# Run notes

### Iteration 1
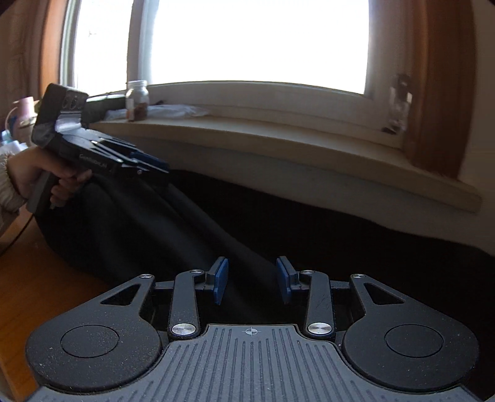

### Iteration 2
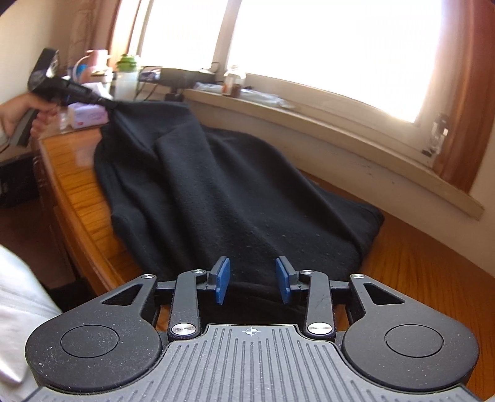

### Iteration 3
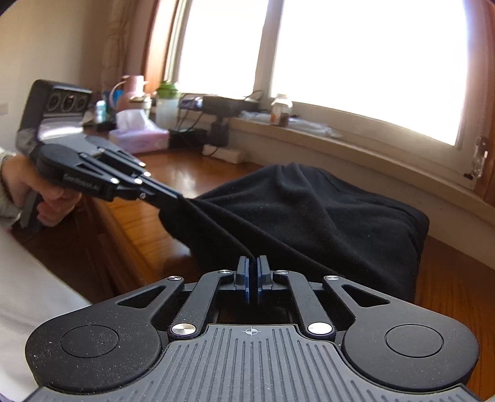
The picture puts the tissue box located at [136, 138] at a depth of 550mm.
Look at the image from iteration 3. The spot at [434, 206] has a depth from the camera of 363mm.
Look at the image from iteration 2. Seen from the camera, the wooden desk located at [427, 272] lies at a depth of 274mm.
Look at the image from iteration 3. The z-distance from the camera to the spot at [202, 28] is 831mm.
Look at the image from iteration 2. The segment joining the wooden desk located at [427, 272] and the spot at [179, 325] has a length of 363mm.
